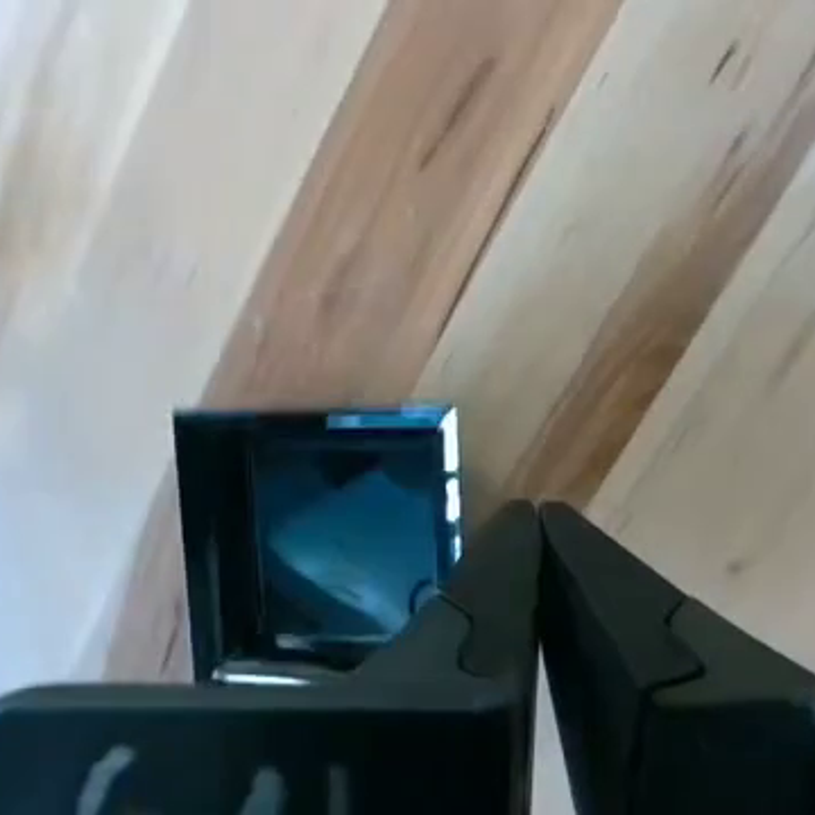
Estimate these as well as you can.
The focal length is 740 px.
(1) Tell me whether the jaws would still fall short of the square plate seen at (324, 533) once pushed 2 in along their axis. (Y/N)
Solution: N
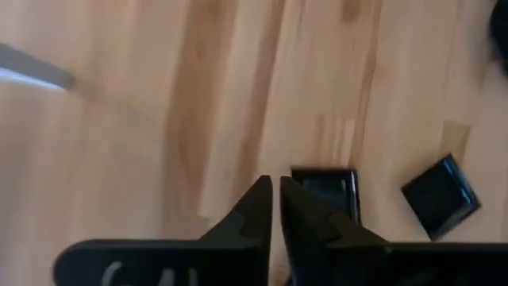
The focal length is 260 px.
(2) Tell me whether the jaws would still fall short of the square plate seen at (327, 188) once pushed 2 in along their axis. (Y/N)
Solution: Y
